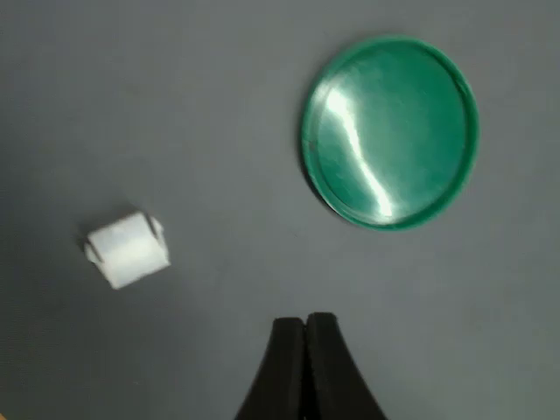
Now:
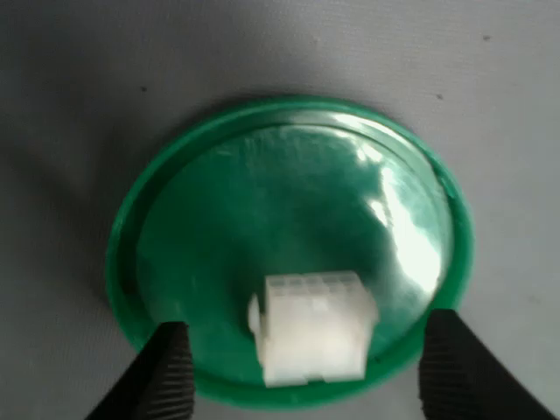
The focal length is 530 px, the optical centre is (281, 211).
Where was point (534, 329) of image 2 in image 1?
[506, 197]
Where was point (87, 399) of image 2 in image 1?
on the gripper
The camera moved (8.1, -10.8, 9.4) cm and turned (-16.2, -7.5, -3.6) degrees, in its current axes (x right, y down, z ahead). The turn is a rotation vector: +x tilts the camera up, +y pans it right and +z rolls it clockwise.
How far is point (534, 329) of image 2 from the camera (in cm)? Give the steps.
Same point in image 1: (506, 197)
Lens distortion: small
Corrected for the turn = (506, 197) rotated by (16.2, 7.5, 3.6) degrees = (612, 54)
Disparity in y = 54 - 329 = -275 px
Pixels from centre = 54 - 211 = -157 px
Depth = (focal length * move down - pixels from centre * move ahead) / disparity = (530 * (-10.8) - (-157) * 9.4) / (-275) = (-5724 - (-1475.8)) / (-275) = -4248.2 / (-275) = 15.4 cm
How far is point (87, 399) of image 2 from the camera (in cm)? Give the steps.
Same point in image 1: it moves with the camera, so can't triangulate
Depth ~ 8.8 cm
